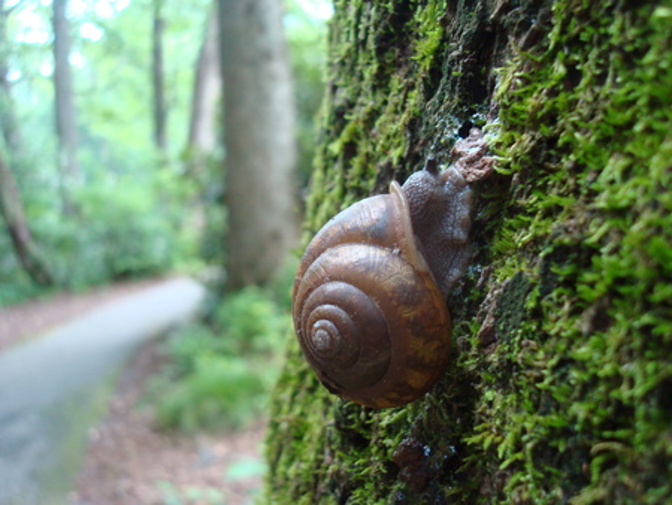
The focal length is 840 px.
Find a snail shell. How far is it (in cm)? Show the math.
Location: (375, 302)
Edges: (369, 404), (393, 183)
Size in the image = sqrt((393 - 369)^2 + (404 - 183)^2) = 222 px
Physical size: about 2.7 cm
Depth = focal length * physical size / size in the image = 840 * 2.7 / 222 = 10.2 cm
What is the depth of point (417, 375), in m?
0.101
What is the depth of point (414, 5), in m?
0.109
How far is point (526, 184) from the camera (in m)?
0.101
